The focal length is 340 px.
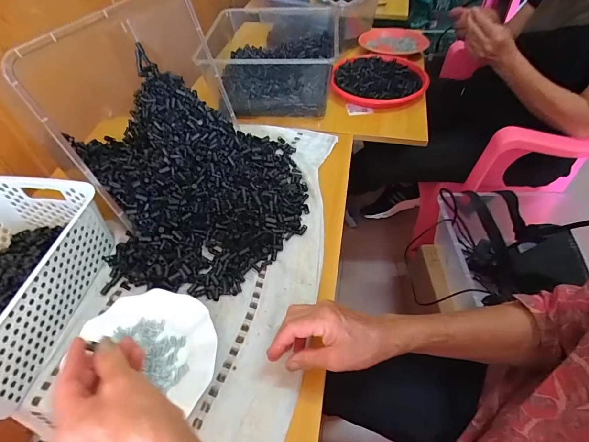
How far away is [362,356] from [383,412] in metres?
0.149

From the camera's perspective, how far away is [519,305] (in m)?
0.398

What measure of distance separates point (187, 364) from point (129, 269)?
17.6 centimetres

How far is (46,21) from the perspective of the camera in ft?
2.337

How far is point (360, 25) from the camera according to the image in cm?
126.1

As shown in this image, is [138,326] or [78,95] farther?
[78,95]

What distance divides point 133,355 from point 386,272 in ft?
2.806

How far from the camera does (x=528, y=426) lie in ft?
1.063

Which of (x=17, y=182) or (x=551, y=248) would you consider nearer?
(x=17, y=182)

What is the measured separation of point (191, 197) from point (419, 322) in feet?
1.262

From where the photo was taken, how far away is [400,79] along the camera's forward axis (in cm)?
84.9

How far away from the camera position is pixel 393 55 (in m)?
0.931

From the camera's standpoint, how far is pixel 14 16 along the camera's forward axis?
644 mm

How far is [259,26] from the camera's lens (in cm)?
109.7

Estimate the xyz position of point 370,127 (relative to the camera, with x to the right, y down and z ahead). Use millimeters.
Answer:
(180, -221, 806)

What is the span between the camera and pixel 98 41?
58.1 centimetres

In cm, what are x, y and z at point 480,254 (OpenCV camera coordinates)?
(41.9, 7.6, 76.8)

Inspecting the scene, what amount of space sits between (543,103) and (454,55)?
0.356 m

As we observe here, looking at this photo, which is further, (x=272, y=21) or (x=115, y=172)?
(x=272, y=21)

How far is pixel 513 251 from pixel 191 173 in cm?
70.9

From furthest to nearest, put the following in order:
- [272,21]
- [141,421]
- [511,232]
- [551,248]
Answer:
[272,21]
[511,232]
[551,248]
[141,421]

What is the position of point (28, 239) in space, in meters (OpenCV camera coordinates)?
(-0.435, 0.031, 0.558)

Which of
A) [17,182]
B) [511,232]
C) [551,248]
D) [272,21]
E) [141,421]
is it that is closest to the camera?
[141,421]
